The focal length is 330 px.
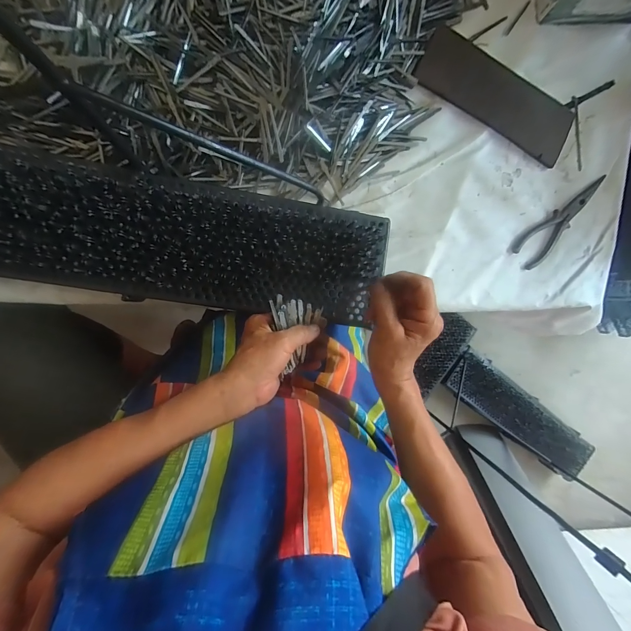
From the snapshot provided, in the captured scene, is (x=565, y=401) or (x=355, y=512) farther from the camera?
(x=565, y=401)

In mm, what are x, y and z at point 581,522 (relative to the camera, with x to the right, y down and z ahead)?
(1020, 793, 1270)

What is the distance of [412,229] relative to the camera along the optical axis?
498 millimetres

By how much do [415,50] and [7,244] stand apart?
572 mm

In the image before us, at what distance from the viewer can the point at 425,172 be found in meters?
0.495

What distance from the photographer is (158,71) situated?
40.6 cm

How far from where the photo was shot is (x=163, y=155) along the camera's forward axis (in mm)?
413

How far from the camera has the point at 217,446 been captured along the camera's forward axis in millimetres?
294

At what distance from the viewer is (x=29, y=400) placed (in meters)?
0.459

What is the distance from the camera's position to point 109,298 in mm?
452

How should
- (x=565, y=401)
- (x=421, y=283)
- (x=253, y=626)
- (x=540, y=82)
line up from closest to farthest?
(x=253, y=626), (x=421, y=283), (x=540, y=82), (x=565, y=401)

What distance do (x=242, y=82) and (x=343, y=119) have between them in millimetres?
138

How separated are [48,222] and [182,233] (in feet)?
0.442

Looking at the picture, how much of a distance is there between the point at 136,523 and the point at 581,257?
27.02 inches

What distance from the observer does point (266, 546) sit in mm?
210

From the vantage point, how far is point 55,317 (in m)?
0.486

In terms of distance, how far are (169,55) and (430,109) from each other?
359 millimetres

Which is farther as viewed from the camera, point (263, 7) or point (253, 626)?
point (263, 7)

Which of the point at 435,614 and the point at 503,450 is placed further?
the point at 503,450

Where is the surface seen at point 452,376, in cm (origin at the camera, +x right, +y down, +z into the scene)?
(43.5, 19.4, 105.0)

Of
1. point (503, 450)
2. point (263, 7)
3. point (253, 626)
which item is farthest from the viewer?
point (503, 450)

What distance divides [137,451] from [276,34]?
50.6cm

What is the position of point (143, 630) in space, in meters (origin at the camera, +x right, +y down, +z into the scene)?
(-0.082, 0.151, 0.158)
